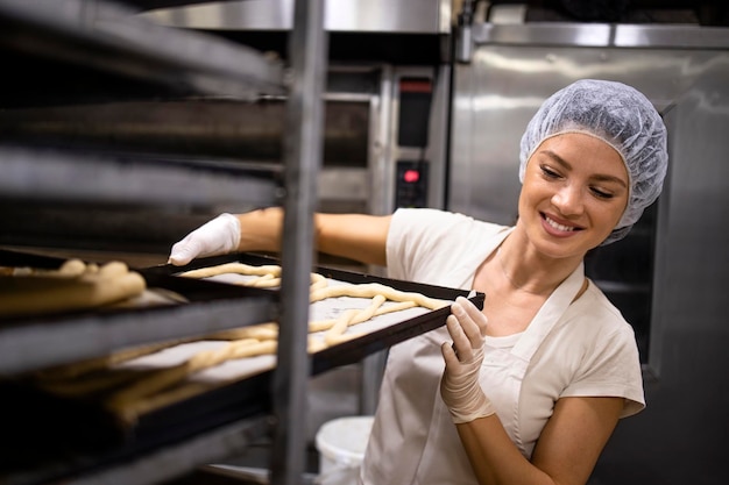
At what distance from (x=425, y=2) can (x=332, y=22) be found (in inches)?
12.5

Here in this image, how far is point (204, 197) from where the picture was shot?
1.91 ft

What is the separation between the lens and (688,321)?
241 cm

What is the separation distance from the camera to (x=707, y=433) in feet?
7.93

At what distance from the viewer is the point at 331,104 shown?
8.47 feet

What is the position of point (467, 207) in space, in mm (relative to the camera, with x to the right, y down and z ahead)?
(377, -128, 2475)

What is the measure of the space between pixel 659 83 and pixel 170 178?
89.3 inches

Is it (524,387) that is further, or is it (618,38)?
(618,38)

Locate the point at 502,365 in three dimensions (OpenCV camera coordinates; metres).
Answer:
(0.30, 0.26, 1.45)

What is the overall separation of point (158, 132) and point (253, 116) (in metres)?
0.38

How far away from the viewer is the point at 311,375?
2.41 feet

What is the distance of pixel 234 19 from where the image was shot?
2355 mm

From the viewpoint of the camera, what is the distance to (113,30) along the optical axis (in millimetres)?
510

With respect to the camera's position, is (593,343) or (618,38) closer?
(593,343)

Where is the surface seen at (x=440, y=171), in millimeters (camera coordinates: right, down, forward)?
(280, -261, 2484)

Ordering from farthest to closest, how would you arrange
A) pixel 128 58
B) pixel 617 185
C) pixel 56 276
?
pixel 617 185, pixel 56 276, pixel 128 58

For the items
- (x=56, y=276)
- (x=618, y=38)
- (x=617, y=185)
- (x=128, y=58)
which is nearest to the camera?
(x=128, y=58)

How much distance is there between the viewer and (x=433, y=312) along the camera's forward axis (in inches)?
44.4

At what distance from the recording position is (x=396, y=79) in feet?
8.21

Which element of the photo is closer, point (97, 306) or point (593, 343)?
point (97, 306)

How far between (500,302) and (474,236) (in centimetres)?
19

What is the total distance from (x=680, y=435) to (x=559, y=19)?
1588mm

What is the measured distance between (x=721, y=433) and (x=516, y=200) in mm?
1105
